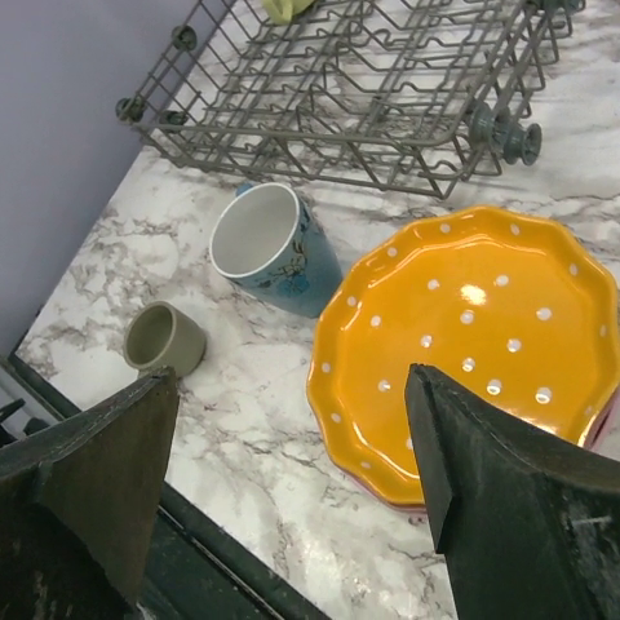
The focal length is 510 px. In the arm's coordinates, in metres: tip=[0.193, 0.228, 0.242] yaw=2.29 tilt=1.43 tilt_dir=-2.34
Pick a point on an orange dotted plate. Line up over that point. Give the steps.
Orange dotted plate: pixel (488, 296)
Where the gripper would land: (482, 505)
Offset right in the picture: about 0.037 m
Offset up in the picture: about 0.114 m
Picture right, in the arm's axes = (cos(yaw), sin(yaw)) = (cos(2.29), sin(2.29)) = (-0.659, 0.752)
Picture up, in the arm's axes = (-sin(yaw), cos(yaw)) = (-0.752, -0.659)
Move = offset right * picture right + offset up * picture up = 0.037 * (-0.659, 0.752) + 0.114 * (-0.752, -0.659) = (-0.110, -0.047) m
New position = tip + move = (0.193, 0.228) + (-0.110, -0.047) = (0.083, 0.181) m
Length of the move = sqrt((-0.110)^2 + (-0.047)^2) = 0.120 m
Lined up to begin with (within 0.02 m)? 0.120 >= 0.02, so no
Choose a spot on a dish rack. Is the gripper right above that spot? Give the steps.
Dish rack: pixel (403, 96)
Where the gripper would land: (482, 505)
Offset right in the picture: about -0.004 m
Offset up in the picture: about 0.384 m
Picture right, in the arm's axes = (cos(yaw), sin(yaw)) = (cos(2.29), sin(2.29)) = (-0.659, 0.752)
Picture up, in the arm's axes = (-sin(yaw), cos(yaw)) = (-0.752, -0.659)
Move = offset right * picture right + offset up * picture up = -0.004 * (-0.659, 0.752) + 0.384 * (-0.752, -0.659) = (-0.286, -0.256) m
New position = tip + move = (0.193, 0.228) + (-0.286, -0.256) = (-0.093, -0.028) m
Length of the move = sqrt((-0.286)^2 + (-0.256)^2) = 0.384 m
Lined up (within 0.02 m)? 0.384 >= 0.02, so no
